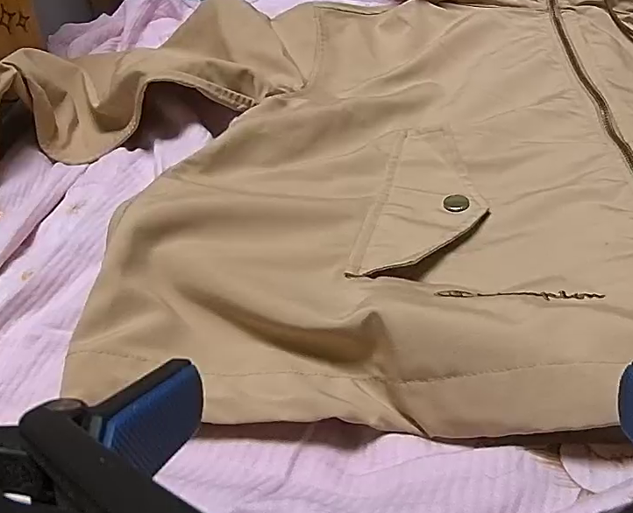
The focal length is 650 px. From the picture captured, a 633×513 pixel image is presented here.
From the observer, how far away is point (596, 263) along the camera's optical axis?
1.030 ft

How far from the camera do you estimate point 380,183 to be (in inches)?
15.77

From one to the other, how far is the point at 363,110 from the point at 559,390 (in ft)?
0.932

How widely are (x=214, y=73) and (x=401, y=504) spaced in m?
0.329

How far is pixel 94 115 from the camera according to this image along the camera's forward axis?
507 millimetres

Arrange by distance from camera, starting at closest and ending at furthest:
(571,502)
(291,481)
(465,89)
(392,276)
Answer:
(571,502) → (291,481) → (392,276) → (465,89)

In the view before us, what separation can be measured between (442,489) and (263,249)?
0.535 ft

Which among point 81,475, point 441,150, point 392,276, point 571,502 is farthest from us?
point 441,150

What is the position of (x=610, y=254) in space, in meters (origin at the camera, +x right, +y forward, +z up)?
(0.153, 0.318, -0.001)

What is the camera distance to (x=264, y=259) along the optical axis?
1.104ft

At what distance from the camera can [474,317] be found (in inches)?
10.52

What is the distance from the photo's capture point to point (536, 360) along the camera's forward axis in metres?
0.246

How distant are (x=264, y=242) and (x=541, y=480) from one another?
19.0 cm

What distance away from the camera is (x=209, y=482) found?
0.252 meters

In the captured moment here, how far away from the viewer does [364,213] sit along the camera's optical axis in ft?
1.227

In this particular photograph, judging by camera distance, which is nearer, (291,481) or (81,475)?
(81,475)

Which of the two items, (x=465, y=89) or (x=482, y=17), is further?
(x=482, y=17)

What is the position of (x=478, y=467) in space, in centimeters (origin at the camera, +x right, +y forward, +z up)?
(5.9, 23.4, -8.1)

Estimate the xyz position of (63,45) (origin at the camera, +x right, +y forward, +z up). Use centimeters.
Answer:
(-28.8, 66.4, 22.6)

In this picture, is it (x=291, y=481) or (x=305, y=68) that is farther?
(x=305, y=68)

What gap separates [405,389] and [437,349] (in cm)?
2.1

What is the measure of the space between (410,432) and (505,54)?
397 mm

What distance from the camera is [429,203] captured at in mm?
381
